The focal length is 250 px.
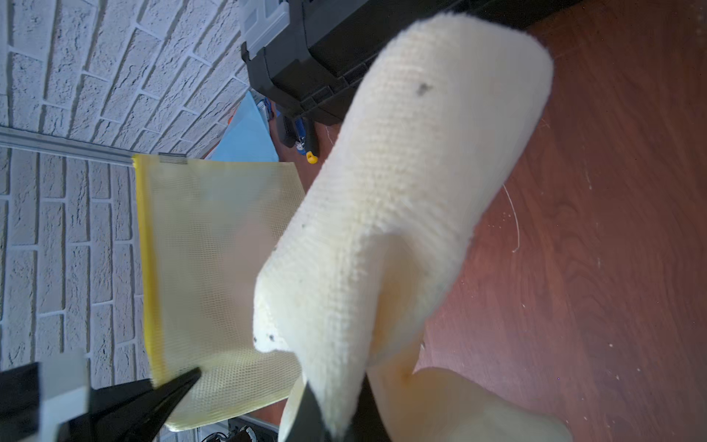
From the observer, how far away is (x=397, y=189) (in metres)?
0.061

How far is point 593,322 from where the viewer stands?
0.819ft

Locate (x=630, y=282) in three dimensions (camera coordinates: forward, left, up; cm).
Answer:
(23.5, -27.3, -5.8)

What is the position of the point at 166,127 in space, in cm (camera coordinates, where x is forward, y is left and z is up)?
(70.0, 50.0, 23.8)

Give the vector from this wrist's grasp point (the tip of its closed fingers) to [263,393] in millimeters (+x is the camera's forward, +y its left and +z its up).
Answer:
(190, 96, -137)

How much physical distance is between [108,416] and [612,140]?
0.533 metres

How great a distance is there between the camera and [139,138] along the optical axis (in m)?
0.719

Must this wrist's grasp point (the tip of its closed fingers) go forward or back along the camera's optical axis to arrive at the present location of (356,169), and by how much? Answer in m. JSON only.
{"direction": "back", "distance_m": 0.029}

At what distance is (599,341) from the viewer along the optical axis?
247mm

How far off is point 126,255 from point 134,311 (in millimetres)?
156

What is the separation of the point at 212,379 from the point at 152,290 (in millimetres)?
109

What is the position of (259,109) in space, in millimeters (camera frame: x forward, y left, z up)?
(622, 211, 252)

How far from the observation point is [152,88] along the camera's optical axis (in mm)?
569

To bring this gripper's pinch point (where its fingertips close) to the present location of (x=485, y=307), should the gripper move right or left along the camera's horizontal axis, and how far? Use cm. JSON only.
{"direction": "right", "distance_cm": 17.6}

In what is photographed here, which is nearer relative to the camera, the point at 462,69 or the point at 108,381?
the point at 462,69

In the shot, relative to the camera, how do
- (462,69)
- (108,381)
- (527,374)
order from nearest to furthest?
1. (462,69)
2. (527,374)
3. (108,381)

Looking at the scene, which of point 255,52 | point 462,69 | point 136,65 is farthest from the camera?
point 136,65

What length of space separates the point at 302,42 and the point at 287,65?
3.4cm

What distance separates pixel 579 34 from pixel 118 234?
106.3 cm

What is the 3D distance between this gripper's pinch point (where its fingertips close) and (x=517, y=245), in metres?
0.287

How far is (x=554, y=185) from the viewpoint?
276 mm

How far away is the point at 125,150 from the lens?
75.3 centimetres

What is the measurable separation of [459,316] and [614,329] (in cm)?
14.4

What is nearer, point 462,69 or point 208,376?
point 462,69

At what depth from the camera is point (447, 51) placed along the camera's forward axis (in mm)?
61

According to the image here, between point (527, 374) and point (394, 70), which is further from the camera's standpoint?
point (527, 374)

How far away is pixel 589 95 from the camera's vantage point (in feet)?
0.854
